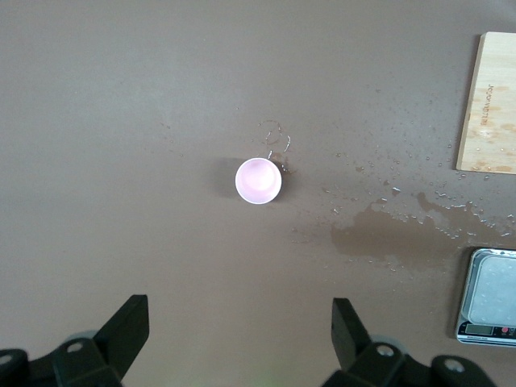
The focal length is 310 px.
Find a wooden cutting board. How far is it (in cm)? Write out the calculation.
Pixel: (488, 141)
Opposite edges: (486, 33), (486, 172)
Size in pixels = 172 − 33 = 139 px
Real size ≈ 24.1 cm
Distance from the camera = focal length × real size / size in pixels = 310 × 24.1 / 139 = 53.7 cm
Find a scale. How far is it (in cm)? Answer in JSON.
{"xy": [486, 322], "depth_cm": 60.4}
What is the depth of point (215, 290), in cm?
64.1
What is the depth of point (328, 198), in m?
0.60
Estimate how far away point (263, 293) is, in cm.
64.0
